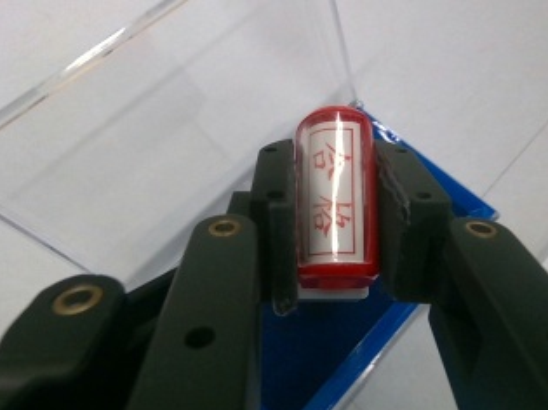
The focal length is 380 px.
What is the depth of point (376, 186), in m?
0.11
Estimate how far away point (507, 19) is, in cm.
22.5
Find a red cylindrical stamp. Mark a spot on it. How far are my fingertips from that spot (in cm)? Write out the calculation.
Where the fingertips would meet: pixel (323, 192), depth ≈ 10.8 cm
Red cylindrical stamp: pixel (334, 153), depth ≈ 10.4 cm
Forward = object depth - fingertip depth = 10.4 - 10.8 = -0.4 cm
Right of the fingertips ≈ 0.3 cm
Down from the fingertips ≈ -1.0 cm
Total distance = √(forward² + right² + down²) = √((-0.4)² + 0.3² + (-1.0)²) = 1.1 cm
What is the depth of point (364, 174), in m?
0.10
